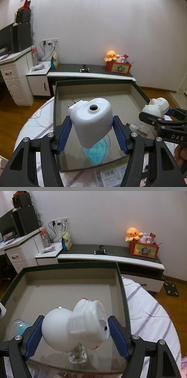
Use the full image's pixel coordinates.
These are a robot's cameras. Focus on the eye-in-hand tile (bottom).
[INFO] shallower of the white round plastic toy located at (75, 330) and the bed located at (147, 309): white round plastic toy
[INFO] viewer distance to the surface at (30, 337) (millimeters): 64
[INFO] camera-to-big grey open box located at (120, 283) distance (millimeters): 207
